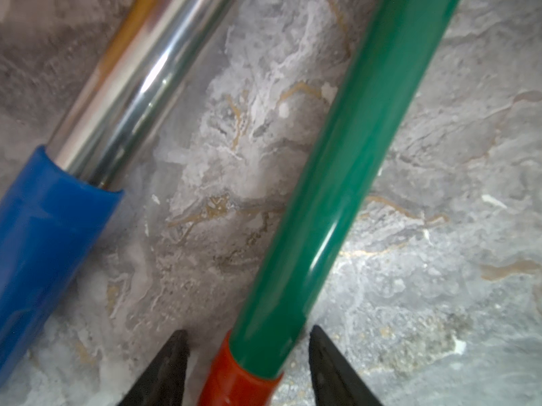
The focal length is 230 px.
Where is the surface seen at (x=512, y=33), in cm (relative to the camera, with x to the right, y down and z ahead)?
(9.2, -6.1, 9.9)

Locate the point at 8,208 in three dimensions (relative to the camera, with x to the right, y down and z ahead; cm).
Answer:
(-7.2, 0.1, 5.5)

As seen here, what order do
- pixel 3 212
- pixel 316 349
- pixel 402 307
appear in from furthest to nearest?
1. pixel 402 307
2. pixel 316 349
3. pixel 3 212

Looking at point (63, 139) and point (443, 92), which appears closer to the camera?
point (63, 139)

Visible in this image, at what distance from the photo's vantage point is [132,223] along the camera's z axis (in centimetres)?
8.2

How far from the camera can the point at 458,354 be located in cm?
11.6

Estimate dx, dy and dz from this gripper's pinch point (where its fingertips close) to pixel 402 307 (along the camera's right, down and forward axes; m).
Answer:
(0.068, -0.008, 0.014)

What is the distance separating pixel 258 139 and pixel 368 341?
97 mm

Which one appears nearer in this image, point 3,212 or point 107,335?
point 3,212

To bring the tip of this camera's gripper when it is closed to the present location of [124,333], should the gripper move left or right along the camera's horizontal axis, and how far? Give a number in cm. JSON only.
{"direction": "left", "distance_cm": 5.0}

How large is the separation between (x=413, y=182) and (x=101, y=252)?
4.99 inches

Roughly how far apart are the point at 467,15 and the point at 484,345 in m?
0.135

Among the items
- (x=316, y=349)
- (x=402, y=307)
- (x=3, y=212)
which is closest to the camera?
(x=3, y=212)

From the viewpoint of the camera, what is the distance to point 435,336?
0.370 feet

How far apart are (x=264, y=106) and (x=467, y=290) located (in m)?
0.118

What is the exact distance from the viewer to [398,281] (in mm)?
105

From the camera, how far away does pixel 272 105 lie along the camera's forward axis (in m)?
0.086

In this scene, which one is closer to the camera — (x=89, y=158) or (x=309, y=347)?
(x=89, y=158)

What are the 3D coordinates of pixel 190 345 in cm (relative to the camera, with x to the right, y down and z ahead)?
(-3.4, 5.6, 9.2)

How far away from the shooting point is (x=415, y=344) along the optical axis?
0.111 metres

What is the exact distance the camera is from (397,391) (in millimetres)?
113

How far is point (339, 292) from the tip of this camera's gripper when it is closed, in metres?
0.043

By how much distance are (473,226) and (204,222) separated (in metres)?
0.115

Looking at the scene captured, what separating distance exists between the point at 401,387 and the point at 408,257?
0.200ft

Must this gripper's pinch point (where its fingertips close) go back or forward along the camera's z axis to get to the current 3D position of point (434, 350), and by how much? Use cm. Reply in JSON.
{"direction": "forward", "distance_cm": 2.0}

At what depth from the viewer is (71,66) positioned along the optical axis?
0.072 metres

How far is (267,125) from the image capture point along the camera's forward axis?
8.6 cm
